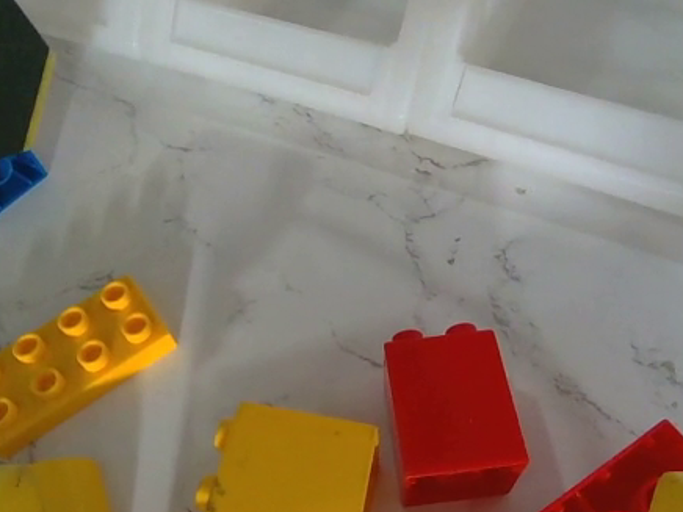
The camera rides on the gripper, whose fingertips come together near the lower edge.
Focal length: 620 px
required lateral move for the red four-stud block	Right.
sideways move to the yellow eight-stud brick	Left 91 mm.
the red four-stud block approach depth from the gripper tips	63 mm.
the yellow eight-stud brick distance along gripper axis	100 mm.
